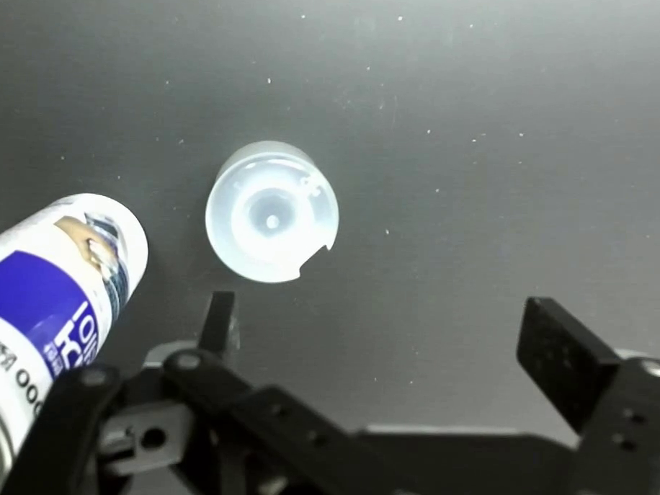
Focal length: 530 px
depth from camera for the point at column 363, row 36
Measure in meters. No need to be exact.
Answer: 0.26
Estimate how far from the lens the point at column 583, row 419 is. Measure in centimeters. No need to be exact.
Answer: 13
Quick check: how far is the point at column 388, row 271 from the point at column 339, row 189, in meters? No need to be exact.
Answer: 0.06
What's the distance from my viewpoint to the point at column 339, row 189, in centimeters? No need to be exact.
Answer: 28
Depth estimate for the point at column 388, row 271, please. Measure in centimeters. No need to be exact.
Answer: 30
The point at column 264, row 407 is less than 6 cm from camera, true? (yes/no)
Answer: no
